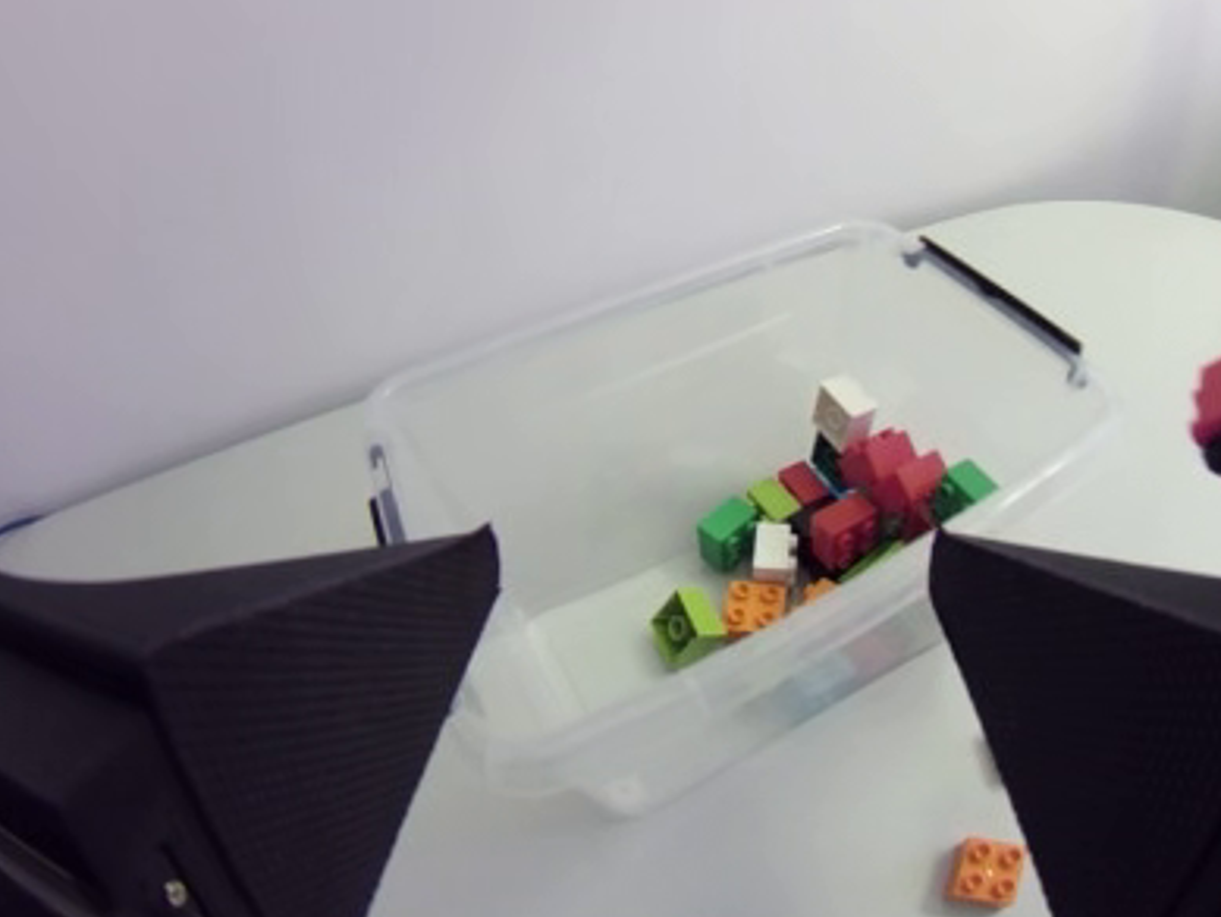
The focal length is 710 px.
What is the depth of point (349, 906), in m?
0.056
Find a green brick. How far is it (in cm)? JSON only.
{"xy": [688, 632], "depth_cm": 35.8}
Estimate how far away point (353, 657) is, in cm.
6.3
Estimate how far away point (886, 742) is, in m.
0.325
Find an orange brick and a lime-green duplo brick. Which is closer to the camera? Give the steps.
Orange brick: at (987, 871), depth ≈ 25.0 cm
Lime-green duplo brick: at (729, 522), depth ≈ 40.0 cm
Comparison: 25.0 < 40.0
Answer: orange brick
